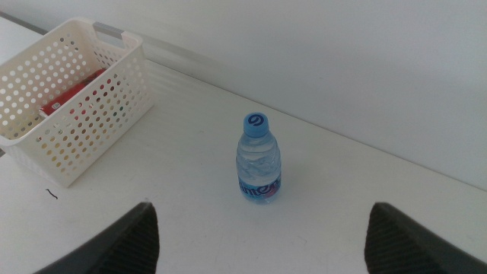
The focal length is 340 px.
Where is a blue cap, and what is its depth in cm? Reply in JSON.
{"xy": [256, 122], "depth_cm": 43.0}
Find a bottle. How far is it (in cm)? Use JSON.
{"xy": [257, 148], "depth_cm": 45.2}
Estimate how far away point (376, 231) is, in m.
0.110
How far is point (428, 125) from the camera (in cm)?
52.1
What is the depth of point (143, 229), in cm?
10.4
